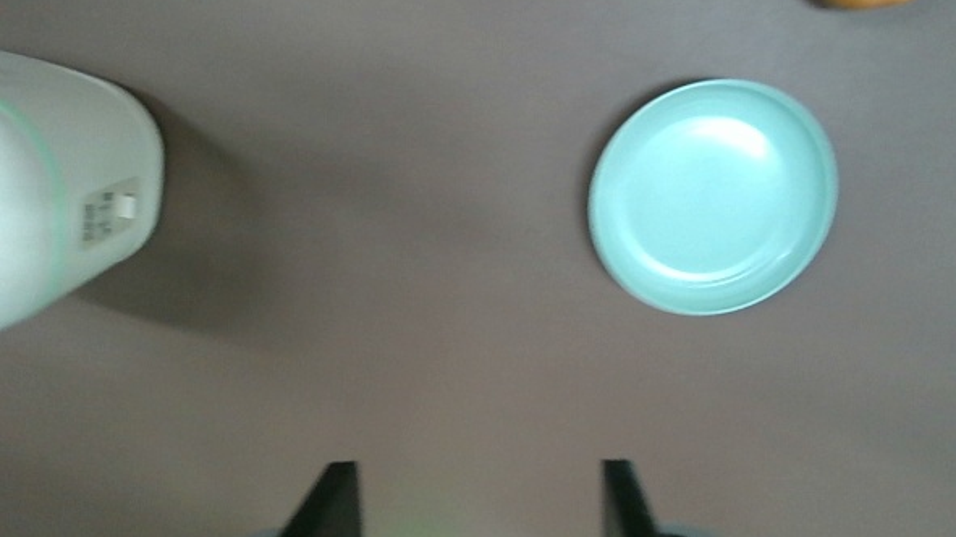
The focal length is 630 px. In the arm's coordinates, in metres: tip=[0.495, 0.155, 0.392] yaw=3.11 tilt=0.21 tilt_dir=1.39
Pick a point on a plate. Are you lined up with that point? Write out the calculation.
Plate: pixel (714, 190)
Where the gripper would land: (528, 165)
Gap right in the image ≈ 0.154 m
Gap up in the image ≈ -0.022 m
Image right, in the arm's axes = (cos(yaw), sin(yaw)) = (cos(3.11), sin(3.11)) = (-1.000, 0.032)
Image up, in the arm's axes = (-sin(yaw), cos(yaw)) = (-0.032, -1.000)
Move = gap right × image right + gap up × image up = 0.154 × (-1.000, 0.032) + (-0.022) × (-0.032, -1.000) = (-0.153, 0.027) m
Target = tip + move = (0.495, 0.155) + (-0.153, 0.027) = (0.342, 0.182) m
Length of the move = √((-0.153)² + 0.027²) = 0.155 m
Lined up (within 0.02 m)? 0.155 ≥ 0.02, so no
